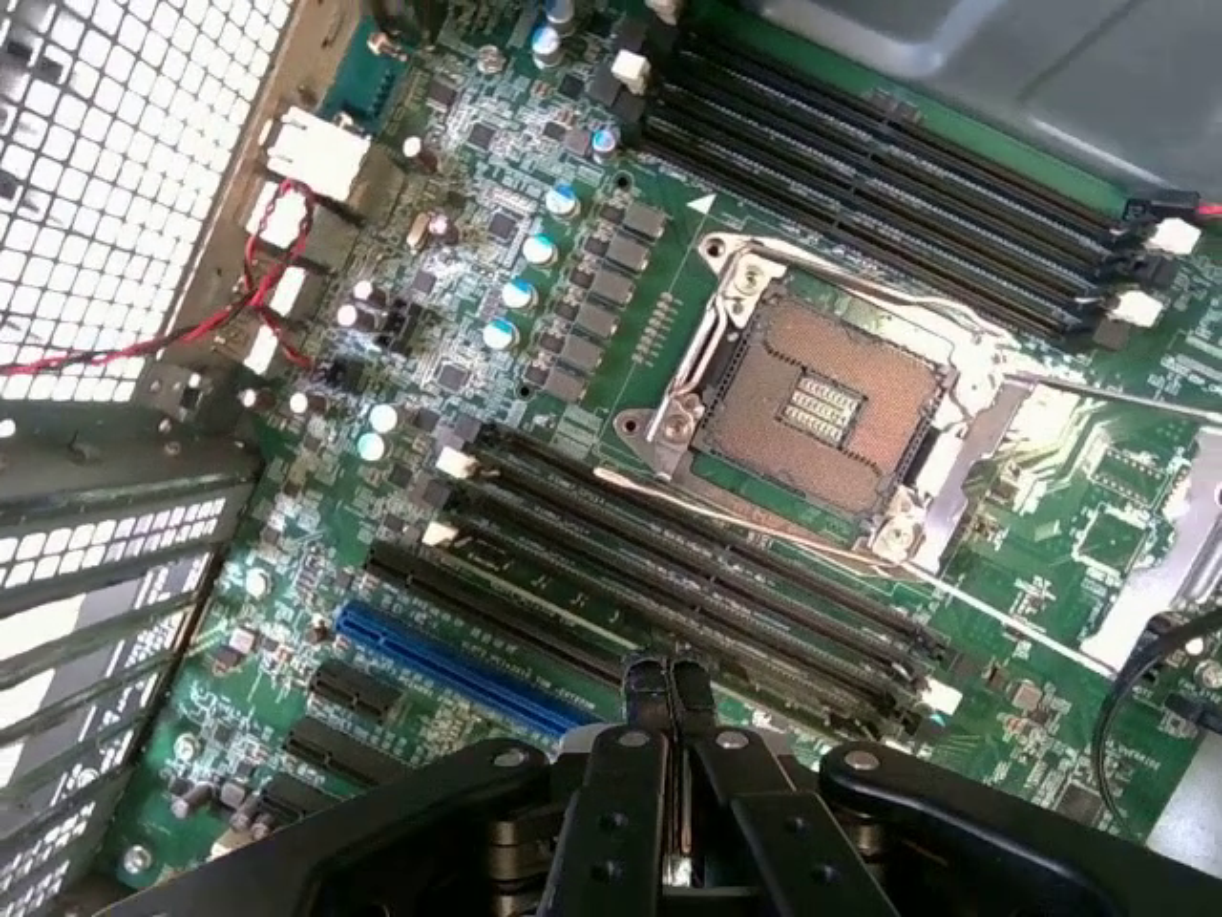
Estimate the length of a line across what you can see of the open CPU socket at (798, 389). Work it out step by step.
Real size ≈ 8.4 cm
Opposite edges: (689, 344), (975, 463)
Size in the image = √((975 − 689)² + (463 − 344)²) = 310 px
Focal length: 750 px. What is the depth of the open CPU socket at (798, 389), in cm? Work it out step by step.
Depth = focal length × real size / size in the image = 750 × 8.4 / 310 = 20.3 cm
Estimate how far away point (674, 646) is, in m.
0.216
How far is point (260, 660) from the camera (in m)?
0.232
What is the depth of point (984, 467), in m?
0.209
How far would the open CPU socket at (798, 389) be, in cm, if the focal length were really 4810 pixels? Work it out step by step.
Depth = focal length × real size / size in the image = 4810 × 8.4 / 310 = 130.3 cm
